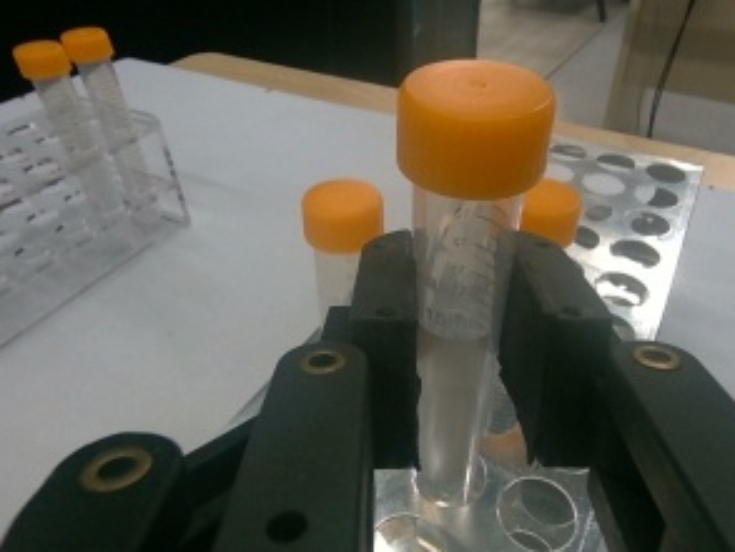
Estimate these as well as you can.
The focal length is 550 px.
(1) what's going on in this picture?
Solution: a black gripper is holding a clear tube with an orange cap over a metal rack on a white table, with more capped tubes around it.
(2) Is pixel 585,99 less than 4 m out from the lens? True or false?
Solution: true
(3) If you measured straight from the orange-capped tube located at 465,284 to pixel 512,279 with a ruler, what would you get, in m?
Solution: ~0.013 m
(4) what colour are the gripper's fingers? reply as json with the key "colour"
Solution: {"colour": "black"}
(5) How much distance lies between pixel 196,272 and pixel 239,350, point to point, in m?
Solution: ~0.073 m
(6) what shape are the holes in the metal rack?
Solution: round
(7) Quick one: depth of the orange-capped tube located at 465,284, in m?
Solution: ~0.076 m
